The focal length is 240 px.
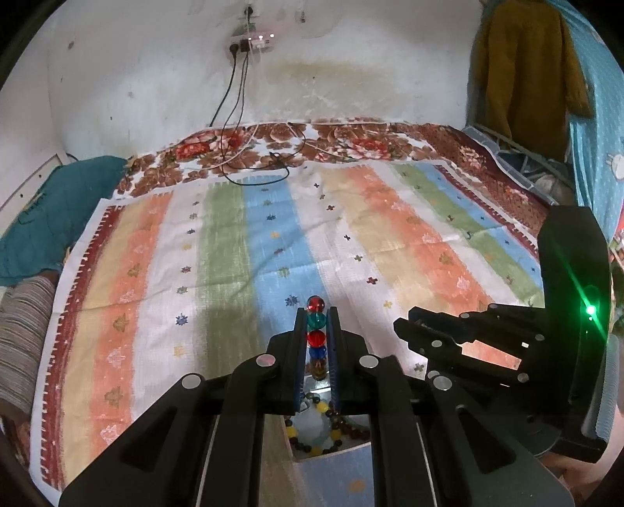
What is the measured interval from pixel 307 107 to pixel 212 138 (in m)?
0.40

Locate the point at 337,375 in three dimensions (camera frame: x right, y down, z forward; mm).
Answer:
(7, 41, 75)

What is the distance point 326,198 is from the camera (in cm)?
59.1

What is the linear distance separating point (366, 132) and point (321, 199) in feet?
1.69

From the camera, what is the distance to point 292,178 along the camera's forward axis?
2.184ft

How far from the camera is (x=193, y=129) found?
775 mm

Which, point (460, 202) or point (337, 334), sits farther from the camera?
point (460, 202)

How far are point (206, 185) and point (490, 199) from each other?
38.26 inches

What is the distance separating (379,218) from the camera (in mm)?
541

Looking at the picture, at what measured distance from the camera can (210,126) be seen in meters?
0.79

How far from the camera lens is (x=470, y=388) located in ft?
0.30

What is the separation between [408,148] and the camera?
2.825 ft

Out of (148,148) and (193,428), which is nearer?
(193,428)

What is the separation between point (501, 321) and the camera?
0.413 ft

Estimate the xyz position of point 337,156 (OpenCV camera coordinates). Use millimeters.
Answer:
(76, -356, 792)

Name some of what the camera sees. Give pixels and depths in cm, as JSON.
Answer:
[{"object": "striped bedspread", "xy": [242, 249], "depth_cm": 45.5}]

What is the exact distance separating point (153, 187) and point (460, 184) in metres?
1.09

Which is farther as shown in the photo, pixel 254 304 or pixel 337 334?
pixel 254 304
